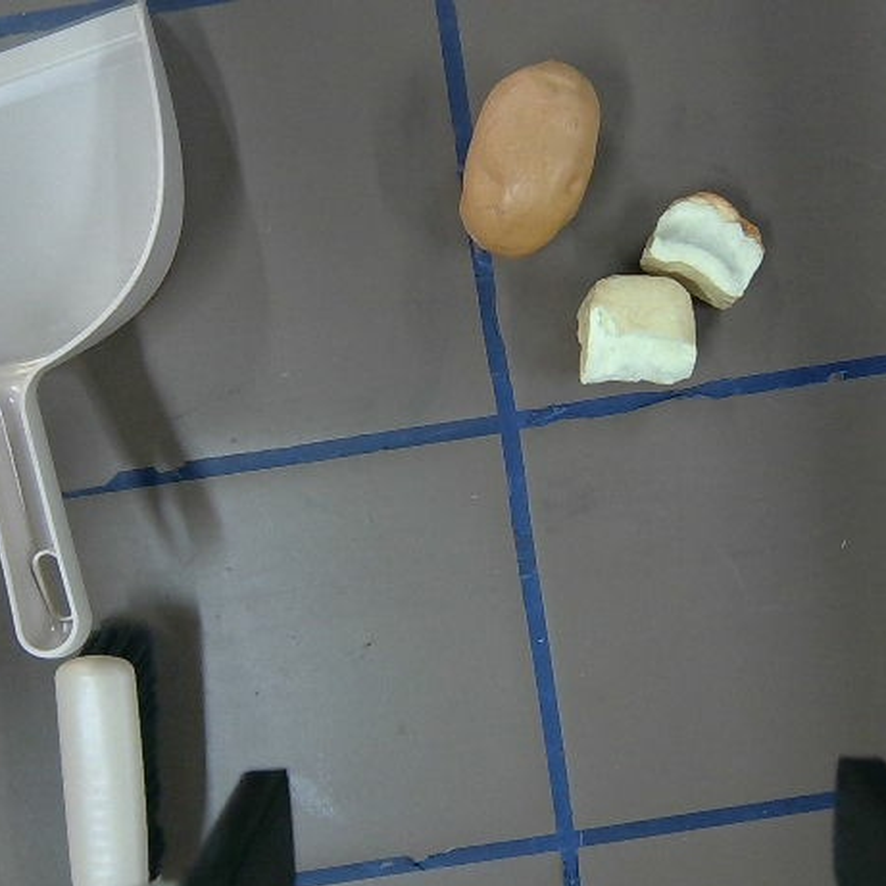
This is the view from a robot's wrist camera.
**Facing the same way as the lens, would the dustpan handle near 49,600 be off to your left or right?**
Left

**Imagine wiping the image blank with a sideways stroke beginning at the left border. Does the brush handle near 95,687 vanish ahead of the centre point?**
Yes

**If this photo were flipped horizontally, would the brush handle near 95,687 appear on the left or right side of the gripper?**
Right

**Pushing the dustpan handle near 49,600 leftward: does that bring it nearer the image centre?**
No

